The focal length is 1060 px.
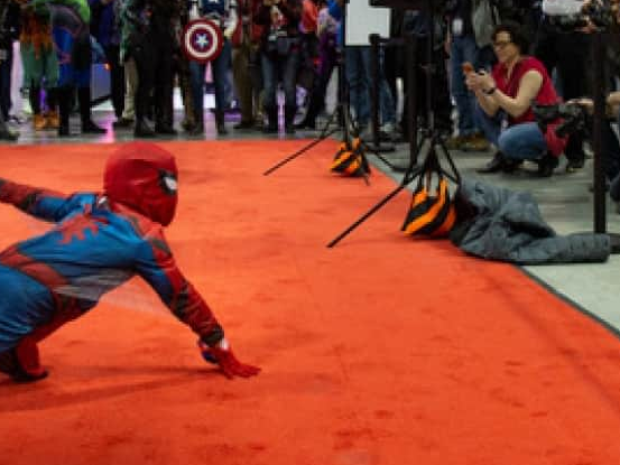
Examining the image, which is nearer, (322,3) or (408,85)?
(408,85)

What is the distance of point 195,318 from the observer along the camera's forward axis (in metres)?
2.63

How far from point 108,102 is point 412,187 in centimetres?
1036

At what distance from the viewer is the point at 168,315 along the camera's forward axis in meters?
3.43

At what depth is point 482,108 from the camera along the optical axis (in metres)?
6.51

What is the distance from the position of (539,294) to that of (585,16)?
3.29 m

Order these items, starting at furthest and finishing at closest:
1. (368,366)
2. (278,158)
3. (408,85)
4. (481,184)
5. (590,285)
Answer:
(278,158)
(408,85)
(481,184)
(590,285)
(368,366)

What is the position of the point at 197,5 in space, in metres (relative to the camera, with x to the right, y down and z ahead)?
(-1.10, -2.23, 10.34)

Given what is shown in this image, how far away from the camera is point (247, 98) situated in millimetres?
10355

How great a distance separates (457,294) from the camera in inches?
143

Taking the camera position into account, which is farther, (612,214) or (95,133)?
(95,133)

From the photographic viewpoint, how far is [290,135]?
9654mm

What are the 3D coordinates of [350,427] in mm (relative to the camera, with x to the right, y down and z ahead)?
(92, 433, 2412)

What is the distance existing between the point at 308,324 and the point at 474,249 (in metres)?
1.16

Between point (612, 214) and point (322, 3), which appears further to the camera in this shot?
point (322, 3)

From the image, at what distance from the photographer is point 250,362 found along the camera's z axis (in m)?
2.91

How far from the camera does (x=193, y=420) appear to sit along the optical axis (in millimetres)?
2479

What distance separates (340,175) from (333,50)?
11.9 feet

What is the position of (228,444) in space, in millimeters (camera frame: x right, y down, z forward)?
(-173, 449, 2324)

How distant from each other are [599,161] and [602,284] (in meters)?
0.59

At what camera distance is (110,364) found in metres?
2.93

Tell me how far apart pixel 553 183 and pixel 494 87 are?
113 cm

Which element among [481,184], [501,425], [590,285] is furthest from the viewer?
[481,184]
